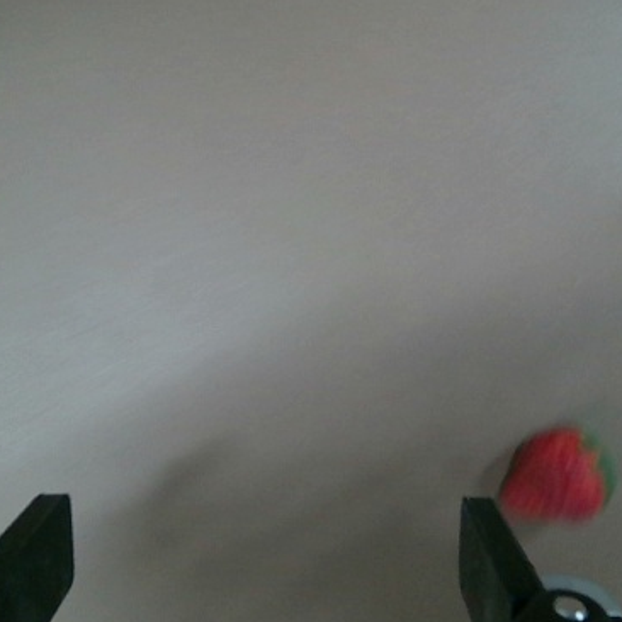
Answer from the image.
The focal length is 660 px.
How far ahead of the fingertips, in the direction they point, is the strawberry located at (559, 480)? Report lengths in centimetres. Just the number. 6.7
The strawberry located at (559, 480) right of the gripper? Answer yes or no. Yes.
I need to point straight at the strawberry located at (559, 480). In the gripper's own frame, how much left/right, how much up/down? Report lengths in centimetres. right: 9.9, down: 2.1
